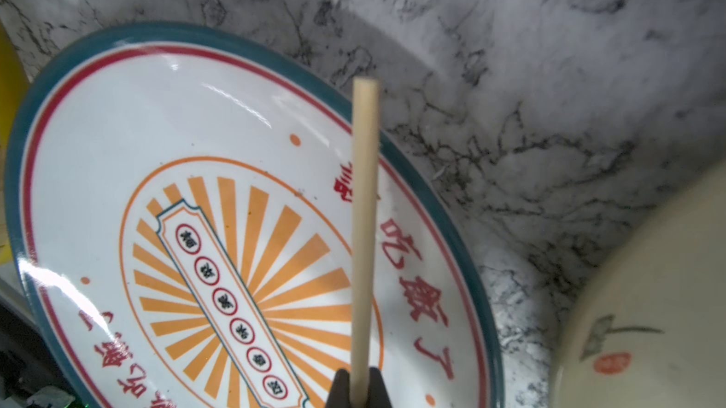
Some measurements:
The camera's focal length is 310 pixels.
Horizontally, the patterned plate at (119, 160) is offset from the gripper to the left.
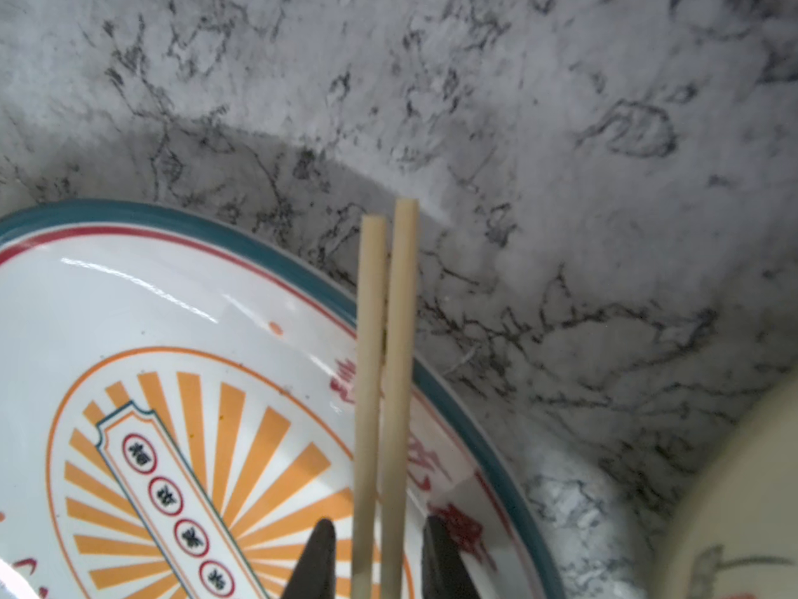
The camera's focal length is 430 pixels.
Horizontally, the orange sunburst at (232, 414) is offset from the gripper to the left.
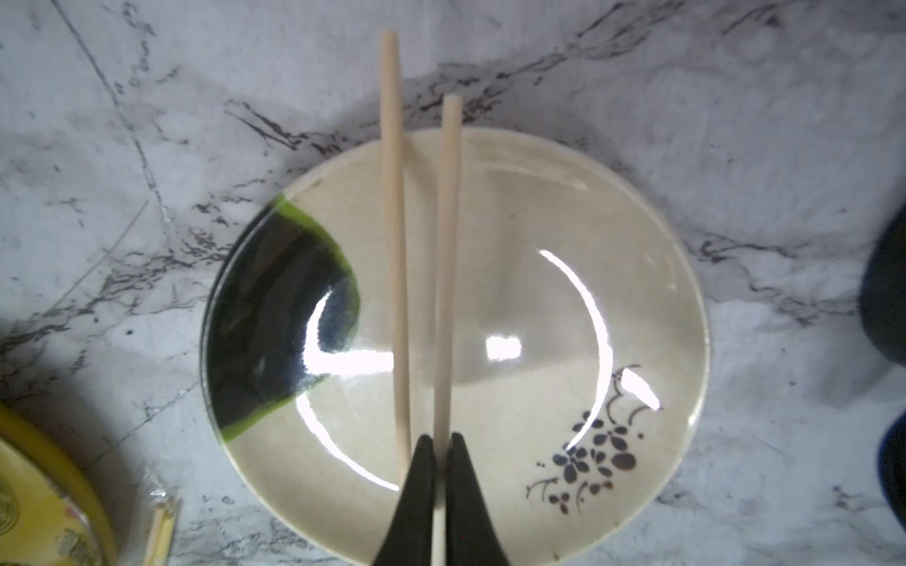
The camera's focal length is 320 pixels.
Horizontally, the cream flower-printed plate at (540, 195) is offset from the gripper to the right.
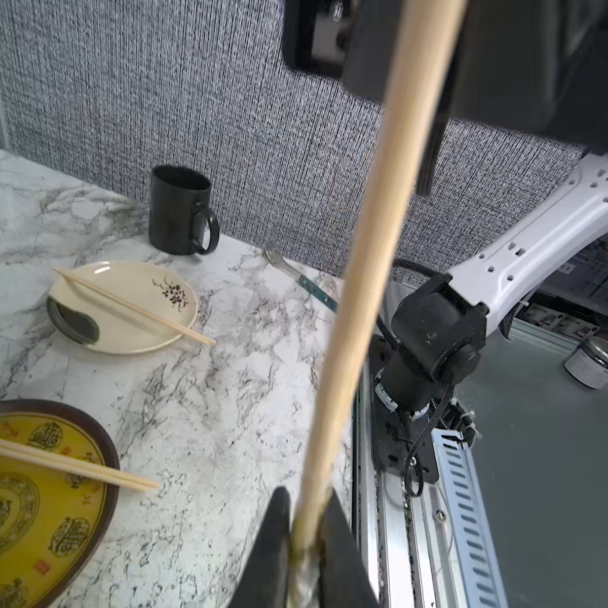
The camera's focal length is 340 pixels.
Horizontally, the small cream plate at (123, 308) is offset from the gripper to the left.
